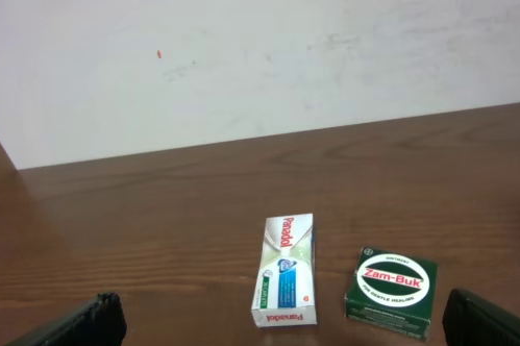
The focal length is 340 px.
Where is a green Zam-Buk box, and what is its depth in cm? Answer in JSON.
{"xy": [390, 295], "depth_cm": 26.0}
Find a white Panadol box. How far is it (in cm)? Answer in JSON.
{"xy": [283, 302], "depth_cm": 26.8}
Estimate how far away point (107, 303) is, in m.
0.088
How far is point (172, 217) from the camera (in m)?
0.440
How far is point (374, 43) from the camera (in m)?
0.533
